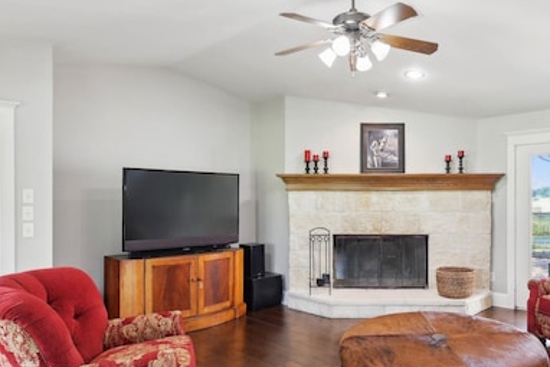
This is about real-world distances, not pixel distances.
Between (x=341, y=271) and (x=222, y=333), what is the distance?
1.64 meters

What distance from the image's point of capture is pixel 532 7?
8.13ft

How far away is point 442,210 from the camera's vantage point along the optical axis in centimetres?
496

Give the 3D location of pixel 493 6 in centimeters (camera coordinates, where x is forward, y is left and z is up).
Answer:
(255, -138, 112)

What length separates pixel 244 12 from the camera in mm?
3211

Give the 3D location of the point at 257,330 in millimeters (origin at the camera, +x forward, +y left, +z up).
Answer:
(4323, 156, -1476)

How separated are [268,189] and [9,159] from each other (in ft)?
9.05

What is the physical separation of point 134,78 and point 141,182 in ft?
4.30

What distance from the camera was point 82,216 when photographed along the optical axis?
15.2 feet

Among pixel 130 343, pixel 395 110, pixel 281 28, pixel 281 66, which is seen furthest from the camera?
pixel 395 110

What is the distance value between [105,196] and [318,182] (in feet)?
7.53

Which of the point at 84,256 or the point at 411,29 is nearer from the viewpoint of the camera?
the point at 411,29

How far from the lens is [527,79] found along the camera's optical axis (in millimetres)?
3636

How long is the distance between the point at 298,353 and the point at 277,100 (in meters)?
3.10

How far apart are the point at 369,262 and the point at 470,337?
2.72 m

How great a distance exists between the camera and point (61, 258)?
4466 millimetres

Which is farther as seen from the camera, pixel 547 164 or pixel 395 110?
pixel 395 110

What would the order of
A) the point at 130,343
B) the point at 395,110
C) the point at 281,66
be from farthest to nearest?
the point at 395,110, the point at 281,66, the point at 130,343

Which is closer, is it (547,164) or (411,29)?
(411,29)

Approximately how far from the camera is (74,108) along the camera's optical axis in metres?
4.61

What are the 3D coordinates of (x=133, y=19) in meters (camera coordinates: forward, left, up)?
(3.41, 1.01, 1.20)

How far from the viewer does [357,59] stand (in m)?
2.69

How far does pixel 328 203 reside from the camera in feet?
17.0
